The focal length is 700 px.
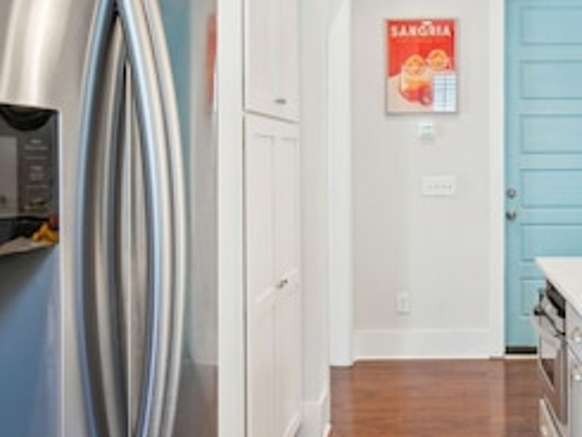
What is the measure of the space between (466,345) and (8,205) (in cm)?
384

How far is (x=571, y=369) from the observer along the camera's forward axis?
77.7 inches

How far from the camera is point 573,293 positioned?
1.98 m

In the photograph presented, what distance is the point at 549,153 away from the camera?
13.4 feet

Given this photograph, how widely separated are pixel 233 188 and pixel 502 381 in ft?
7.14

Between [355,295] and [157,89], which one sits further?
[355,295]

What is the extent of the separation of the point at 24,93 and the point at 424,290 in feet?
12.4

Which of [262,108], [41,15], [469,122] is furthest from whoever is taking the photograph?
[469,122]

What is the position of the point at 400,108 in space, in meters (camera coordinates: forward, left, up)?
(4.22, -0.67, 0.68)

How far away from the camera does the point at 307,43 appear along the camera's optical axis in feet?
10.2

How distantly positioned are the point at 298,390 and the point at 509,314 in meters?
1.71

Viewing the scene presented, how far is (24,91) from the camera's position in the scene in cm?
74

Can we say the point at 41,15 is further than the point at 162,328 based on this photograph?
No

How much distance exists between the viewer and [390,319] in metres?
4.38

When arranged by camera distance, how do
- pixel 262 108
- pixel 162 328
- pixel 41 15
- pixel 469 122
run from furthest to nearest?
pixel 469 122, pixel 262 108, pixel 162 328, pixel 41 15

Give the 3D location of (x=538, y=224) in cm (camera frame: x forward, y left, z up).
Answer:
(415, -153, -5)

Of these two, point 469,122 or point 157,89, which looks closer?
point 157,89

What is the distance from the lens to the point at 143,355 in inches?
37.9

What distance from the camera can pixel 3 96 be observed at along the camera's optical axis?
0.72 metres

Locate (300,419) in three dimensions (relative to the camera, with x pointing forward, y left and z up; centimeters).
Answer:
(317, -7, -85)

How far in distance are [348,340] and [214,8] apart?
3.21 metres

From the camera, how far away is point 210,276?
4.16ft

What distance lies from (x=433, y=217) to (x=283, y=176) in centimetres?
165
